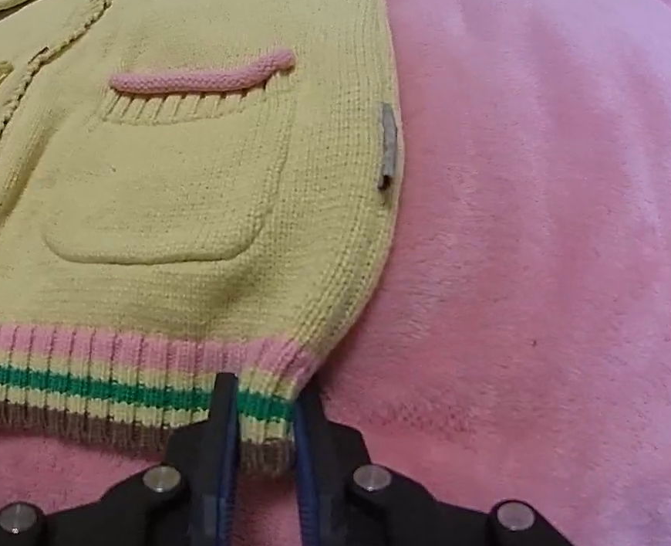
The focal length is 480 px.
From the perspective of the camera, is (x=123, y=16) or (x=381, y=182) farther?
(x=123, y=16)

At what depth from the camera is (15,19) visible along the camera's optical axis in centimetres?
22.2

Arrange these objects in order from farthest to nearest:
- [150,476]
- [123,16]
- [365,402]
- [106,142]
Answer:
[123,16], [106,142], [365,402], [150,476]

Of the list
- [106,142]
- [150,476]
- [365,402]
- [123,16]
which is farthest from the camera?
[123,16]

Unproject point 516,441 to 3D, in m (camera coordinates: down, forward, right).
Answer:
(0.039, 0.100, 0.043)

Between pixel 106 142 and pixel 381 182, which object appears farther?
pixel 106 142

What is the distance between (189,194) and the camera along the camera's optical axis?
0.133 meters

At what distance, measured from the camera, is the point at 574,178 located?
12.3 cm

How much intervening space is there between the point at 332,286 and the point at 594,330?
0.068 meters

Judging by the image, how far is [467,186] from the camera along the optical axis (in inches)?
4.94

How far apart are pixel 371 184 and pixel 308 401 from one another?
0.058 m

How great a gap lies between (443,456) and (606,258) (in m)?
0.067

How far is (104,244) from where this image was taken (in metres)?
0.128

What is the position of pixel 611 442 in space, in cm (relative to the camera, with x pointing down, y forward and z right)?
(4.0, 9.5, 6.8)

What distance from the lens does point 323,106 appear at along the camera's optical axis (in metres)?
0.138

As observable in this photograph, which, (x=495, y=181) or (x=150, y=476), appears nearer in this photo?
(x=150, y=476)

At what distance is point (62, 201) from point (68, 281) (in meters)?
0.032

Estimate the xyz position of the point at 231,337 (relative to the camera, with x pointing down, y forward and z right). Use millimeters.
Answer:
(16, 113, -25)

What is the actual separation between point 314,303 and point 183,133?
0.247ft

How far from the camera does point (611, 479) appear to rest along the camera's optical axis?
0.092m

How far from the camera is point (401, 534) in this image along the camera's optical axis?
66 mm

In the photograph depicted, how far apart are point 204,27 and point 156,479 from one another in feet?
0.544

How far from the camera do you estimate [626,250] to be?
11.3cm
